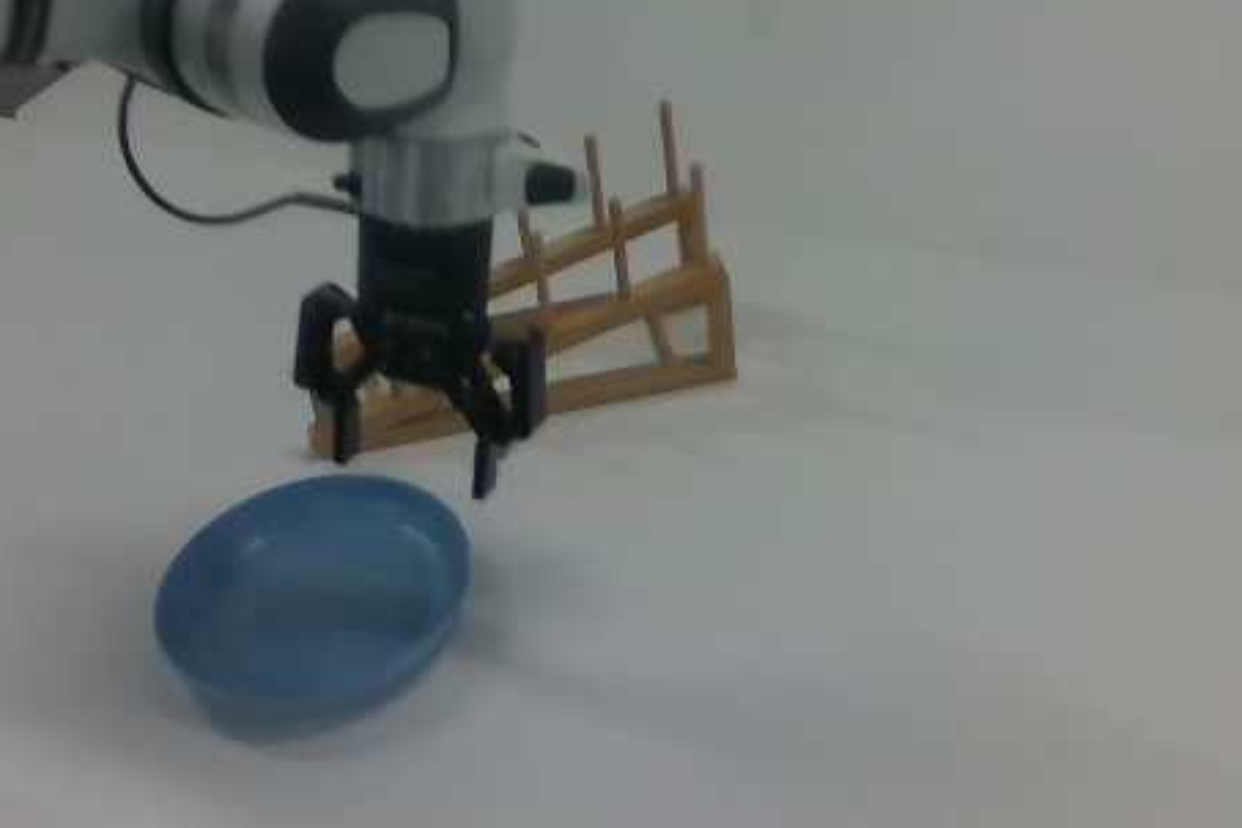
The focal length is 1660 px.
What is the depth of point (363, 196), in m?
0.879
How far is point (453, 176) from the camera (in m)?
0.863
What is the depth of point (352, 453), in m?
0.987
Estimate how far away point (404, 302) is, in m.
0.893
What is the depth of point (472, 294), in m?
0.904
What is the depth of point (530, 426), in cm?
92.5
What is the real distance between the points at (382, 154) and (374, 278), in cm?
7.3
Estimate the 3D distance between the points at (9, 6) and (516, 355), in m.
0.318
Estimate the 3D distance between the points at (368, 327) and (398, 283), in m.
0.057
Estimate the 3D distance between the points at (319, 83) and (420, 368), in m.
0.218
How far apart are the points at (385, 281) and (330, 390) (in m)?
0.098
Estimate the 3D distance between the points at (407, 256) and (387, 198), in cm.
3.5
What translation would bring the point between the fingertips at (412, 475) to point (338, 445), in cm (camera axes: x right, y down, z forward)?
-4.3, -1.8, 0.0
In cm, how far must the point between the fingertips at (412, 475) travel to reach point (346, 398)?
5.9
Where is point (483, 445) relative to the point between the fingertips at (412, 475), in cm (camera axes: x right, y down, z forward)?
4.2, -2.1, -3.6
